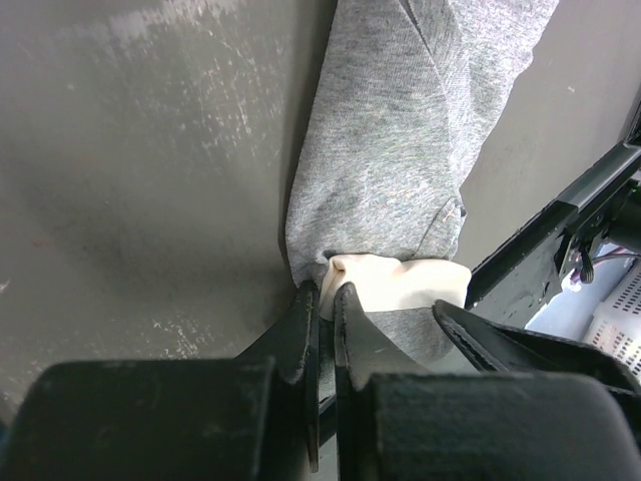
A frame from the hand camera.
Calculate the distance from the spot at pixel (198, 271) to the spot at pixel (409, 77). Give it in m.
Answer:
about 0.084 meters
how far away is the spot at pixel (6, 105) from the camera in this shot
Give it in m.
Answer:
about 0.072 meters
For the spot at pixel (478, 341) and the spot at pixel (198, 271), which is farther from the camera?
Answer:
the spot at pixel (478, 341)
